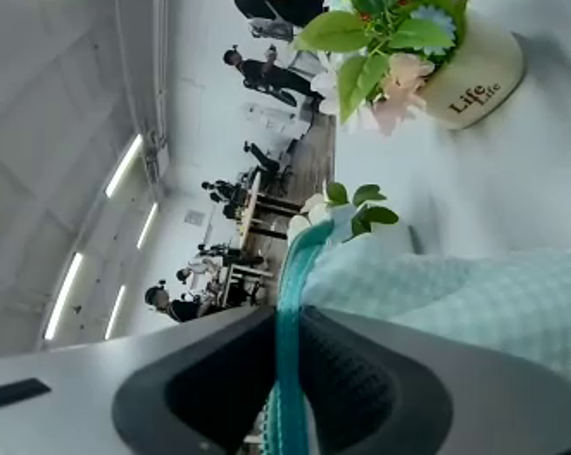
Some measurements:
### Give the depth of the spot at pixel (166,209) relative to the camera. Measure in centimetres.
544.8 centimetres.

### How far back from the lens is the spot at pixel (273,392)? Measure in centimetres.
10.8 centimetres.

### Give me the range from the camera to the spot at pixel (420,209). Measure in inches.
11.7 inches.

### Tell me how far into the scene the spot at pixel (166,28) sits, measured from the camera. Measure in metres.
3.027 metres.

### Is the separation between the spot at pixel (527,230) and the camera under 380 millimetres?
Yes.

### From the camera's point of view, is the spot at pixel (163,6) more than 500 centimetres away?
No.

